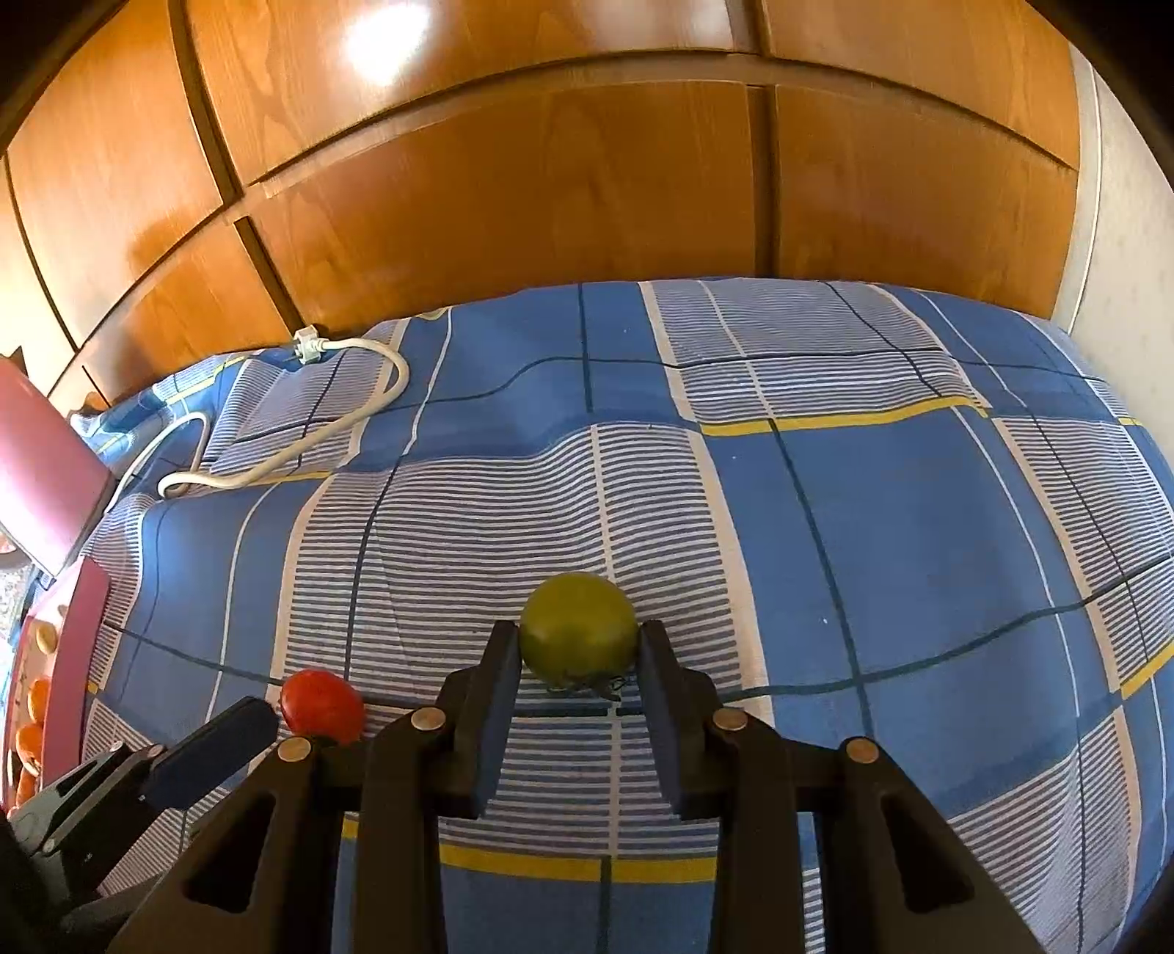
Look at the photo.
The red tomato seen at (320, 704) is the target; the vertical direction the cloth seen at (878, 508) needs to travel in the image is down.
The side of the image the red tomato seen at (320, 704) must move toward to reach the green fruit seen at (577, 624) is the right.
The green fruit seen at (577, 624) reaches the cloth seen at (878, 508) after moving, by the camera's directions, 109 mm to the right, 29 mm up and 29 mm forward.
